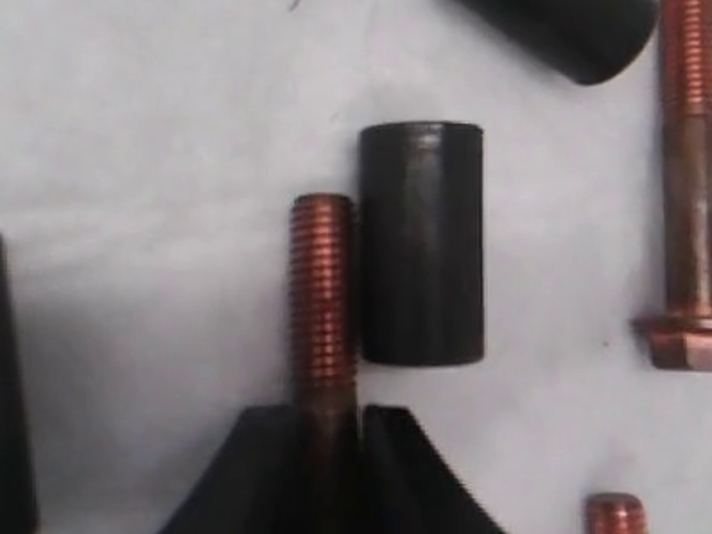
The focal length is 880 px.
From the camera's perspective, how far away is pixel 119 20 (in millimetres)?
106

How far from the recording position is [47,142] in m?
0.10

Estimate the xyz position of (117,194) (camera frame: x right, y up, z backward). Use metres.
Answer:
(-0.029, 0.009, -0.106)

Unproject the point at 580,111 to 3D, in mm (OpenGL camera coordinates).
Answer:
(36, 25, -146)

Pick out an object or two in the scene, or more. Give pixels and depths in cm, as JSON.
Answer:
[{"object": "black sleeve", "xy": [422, 244], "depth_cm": 11.3}, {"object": "copper bolt", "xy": [323, 314], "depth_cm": 11.4}]

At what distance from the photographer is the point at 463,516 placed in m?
0.09

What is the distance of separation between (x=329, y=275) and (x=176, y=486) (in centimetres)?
3.3

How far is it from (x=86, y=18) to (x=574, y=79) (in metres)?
0.07

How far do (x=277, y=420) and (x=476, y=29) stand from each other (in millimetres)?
67

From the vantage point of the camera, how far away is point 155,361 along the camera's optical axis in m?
0.11

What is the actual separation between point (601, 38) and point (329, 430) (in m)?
0.07

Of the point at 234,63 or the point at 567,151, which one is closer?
the point at 234,63

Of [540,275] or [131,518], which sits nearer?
[131,518]

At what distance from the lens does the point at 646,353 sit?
0.15 metres

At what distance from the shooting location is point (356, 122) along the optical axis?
123 millimetres

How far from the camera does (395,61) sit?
0.13m

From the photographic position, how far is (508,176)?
0.454 feet
